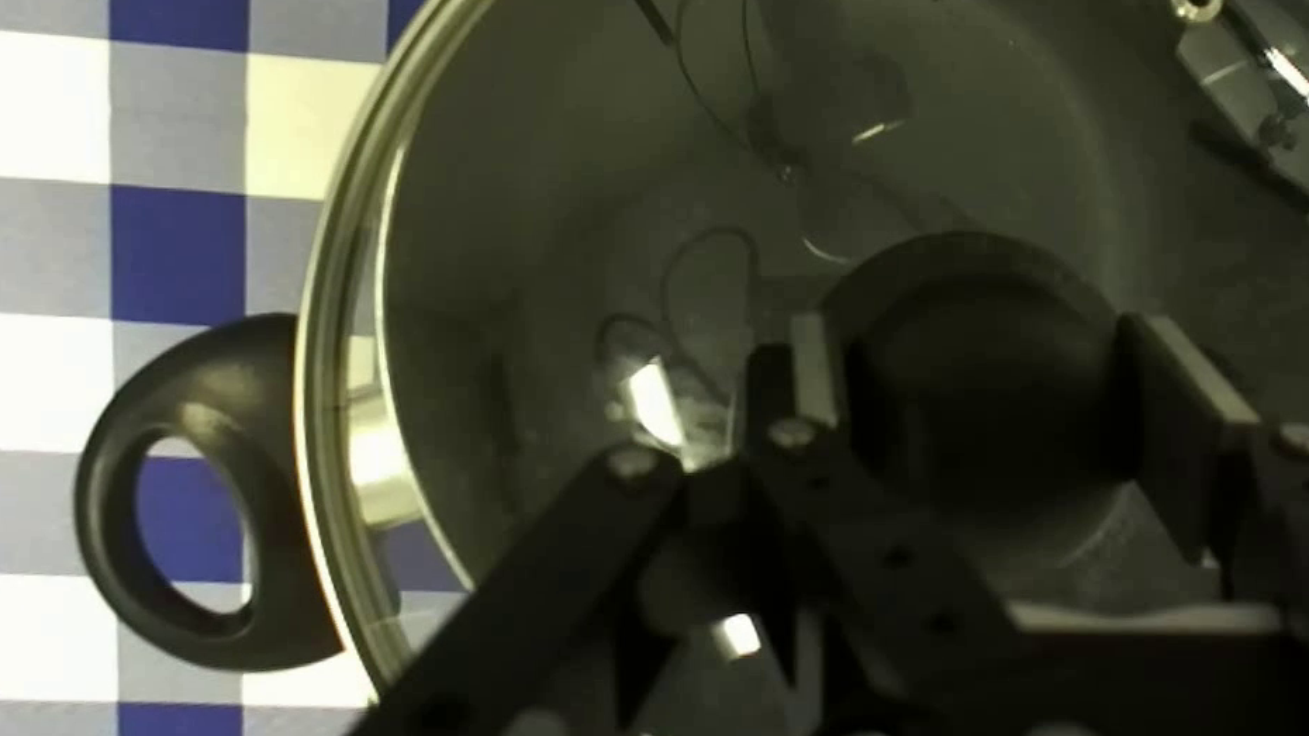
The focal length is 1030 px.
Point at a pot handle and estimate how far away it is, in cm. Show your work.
Location: (204, 396)
Edge pixels: (174, 347), (219, 667)
Size in the image = √((219 − 174)² + (667 − 347)²) = 323 px
Physical size ≈ 7.5 cm
Depth = focal length × physical size ÷ size in the image = 1030 × 7.5 ÷ 323 = 23.9 cm
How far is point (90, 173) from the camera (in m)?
0.319
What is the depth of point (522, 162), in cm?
21.1
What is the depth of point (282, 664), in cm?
24.2
